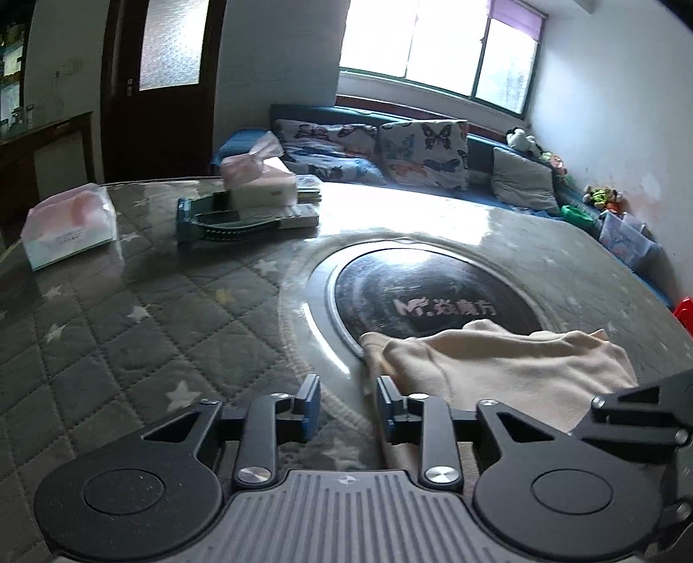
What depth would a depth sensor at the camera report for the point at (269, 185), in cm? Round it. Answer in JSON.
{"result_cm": 37}
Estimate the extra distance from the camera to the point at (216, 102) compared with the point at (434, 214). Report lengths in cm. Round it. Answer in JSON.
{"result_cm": 112}
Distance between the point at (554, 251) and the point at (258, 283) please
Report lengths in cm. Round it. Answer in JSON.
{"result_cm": 51}
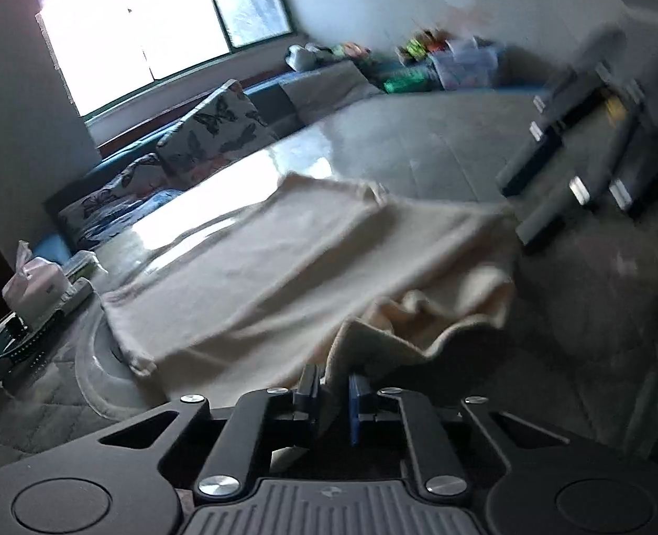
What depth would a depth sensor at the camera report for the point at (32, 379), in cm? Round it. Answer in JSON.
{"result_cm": 30}
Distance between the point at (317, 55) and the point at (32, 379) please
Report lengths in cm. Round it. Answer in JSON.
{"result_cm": 270}
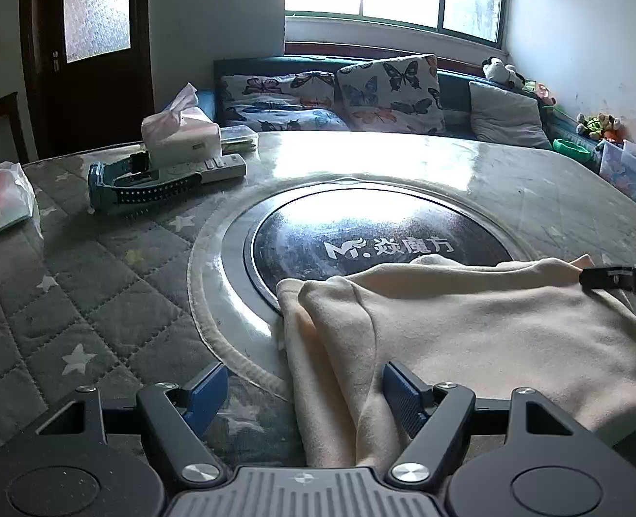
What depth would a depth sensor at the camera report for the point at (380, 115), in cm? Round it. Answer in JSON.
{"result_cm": 186}
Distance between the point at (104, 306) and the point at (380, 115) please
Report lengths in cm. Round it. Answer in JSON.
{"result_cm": 191}
